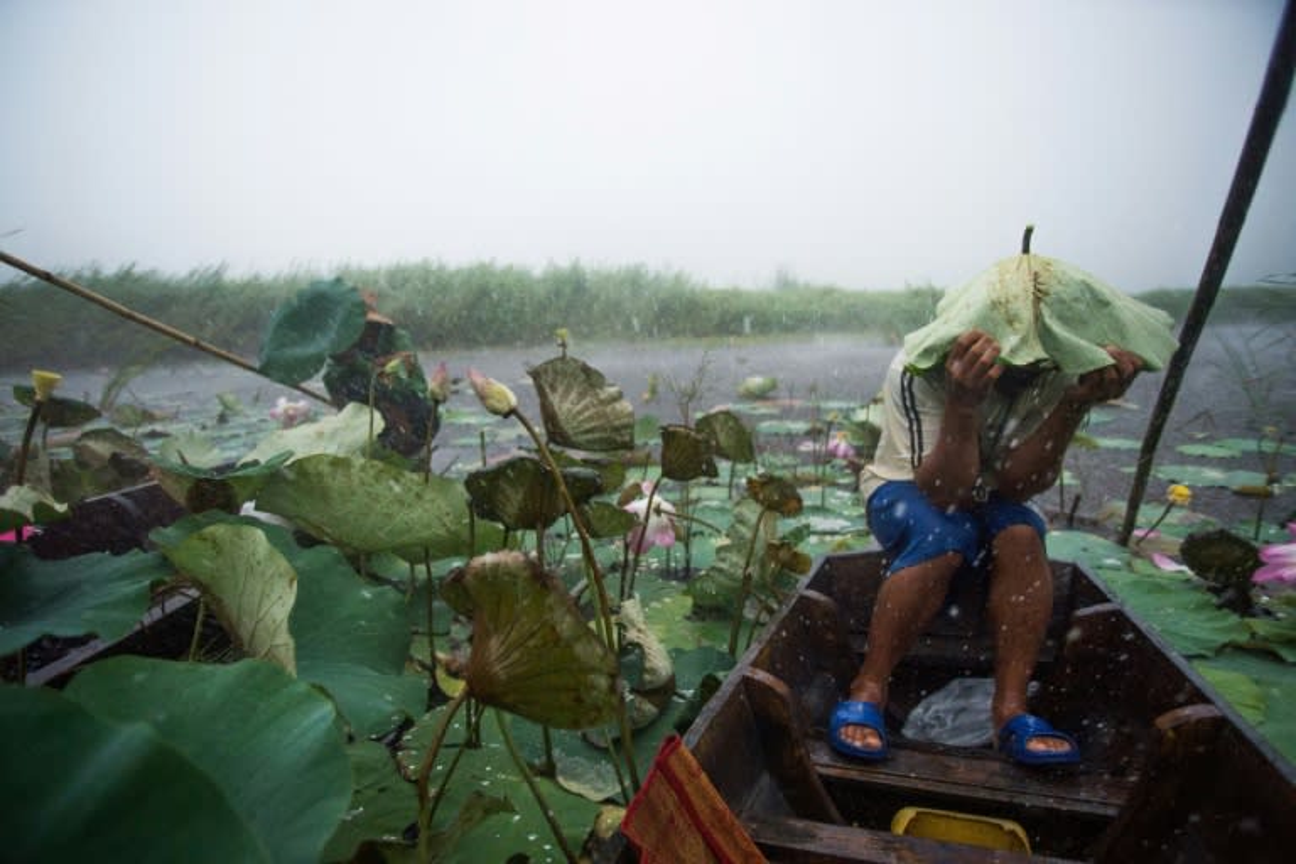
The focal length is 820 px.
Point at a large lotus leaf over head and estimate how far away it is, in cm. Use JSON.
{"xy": [1043, 318], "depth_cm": 158.5}
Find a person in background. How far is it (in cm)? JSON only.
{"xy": [986, 473], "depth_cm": 194.2}
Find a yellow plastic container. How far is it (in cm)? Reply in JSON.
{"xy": [961, 829], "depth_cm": 141.5}
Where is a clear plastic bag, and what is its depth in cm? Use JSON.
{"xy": [954, 714], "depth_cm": 192.3}
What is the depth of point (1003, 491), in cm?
193.0
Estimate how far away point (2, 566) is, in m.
1.160
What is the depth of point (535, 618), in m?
0.915
